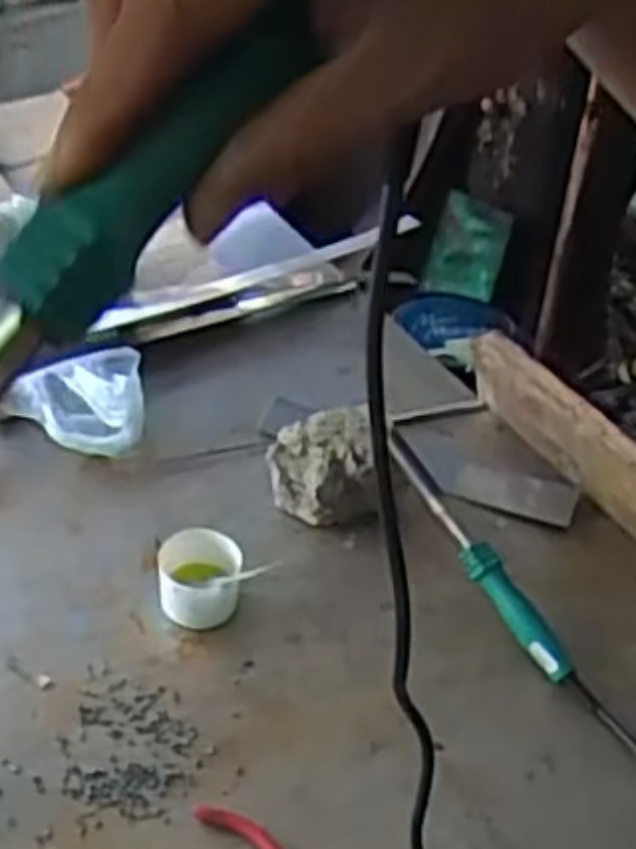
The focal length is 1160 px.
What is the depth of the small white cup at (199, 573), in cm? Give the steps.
Edge pixels: (199, 527), (199, 631)
True size ≈ 8.5 cm
Size in pixels = 631 - 527 = 104 px
Depth = focal length × true size / size in pixels = 1160 × 8.5 / 104 = 94.8 cm
